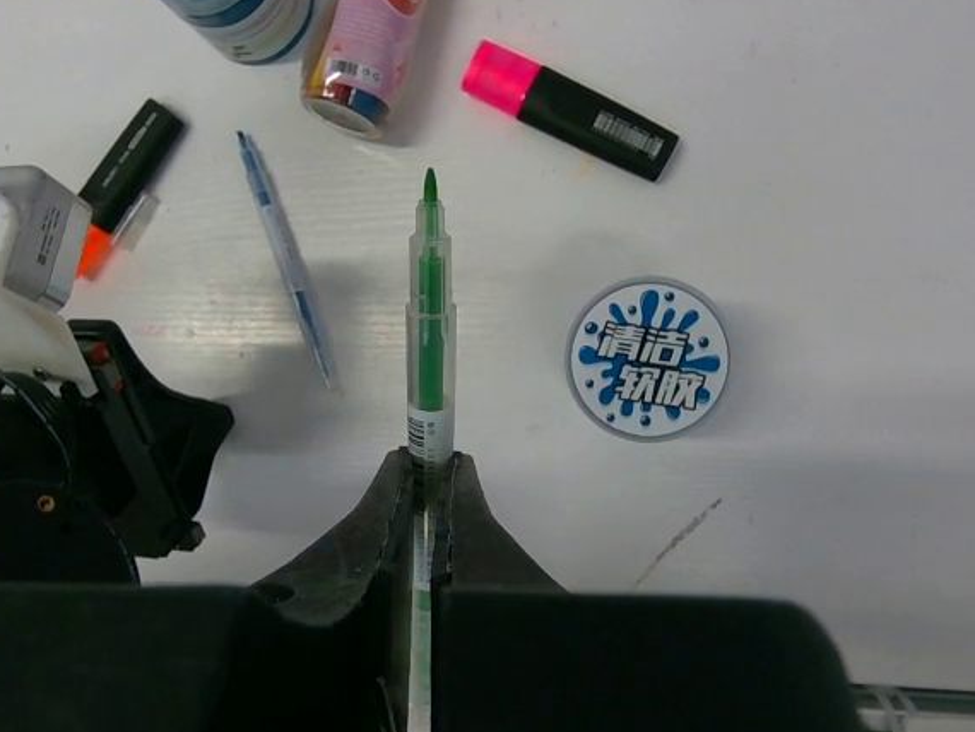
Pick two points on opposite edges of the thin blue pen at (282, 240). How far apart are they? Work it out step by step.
Physical size ≈ 14.1 cm
Edge pixels: (243, 132), (334, 385)
Size in the image = √((334 - 243)² + (385 - 132)²) = 269 px
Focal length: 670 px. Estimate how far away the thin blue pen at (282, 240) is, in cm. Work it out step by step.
Distance = focal length × physical size / size in the image = 670 × 14.1 / 269 = 35.1 cm
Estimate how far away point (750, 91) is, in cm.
31.0
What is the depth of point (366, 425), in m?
0.347
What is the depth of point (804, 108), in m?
0.306
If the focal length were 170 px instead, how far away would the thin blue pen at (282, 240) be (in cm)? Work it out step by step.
Distance = focal length × physical size / size in the image = 170 × 14.1 / 269 = 8.9 cm
